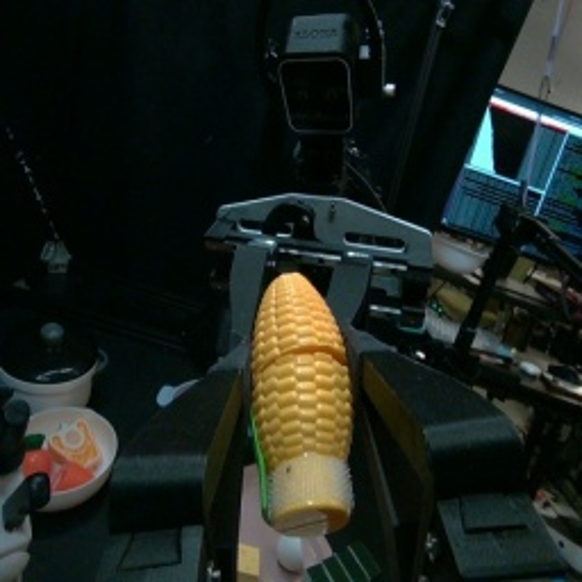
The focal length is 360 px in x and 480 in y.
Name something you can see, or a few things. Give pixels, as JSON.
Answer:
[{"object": "cob", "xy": [303, 398]}]

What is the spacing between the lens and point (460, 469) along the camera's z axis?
0.07 meters

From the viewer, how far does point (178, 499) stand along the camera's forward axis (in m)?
0.07

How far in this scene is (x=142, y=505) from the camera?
0.227 ft

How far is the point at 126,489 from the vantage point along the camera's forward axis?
0.229ft

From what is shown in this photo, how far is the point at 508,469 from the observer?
7.2 cm
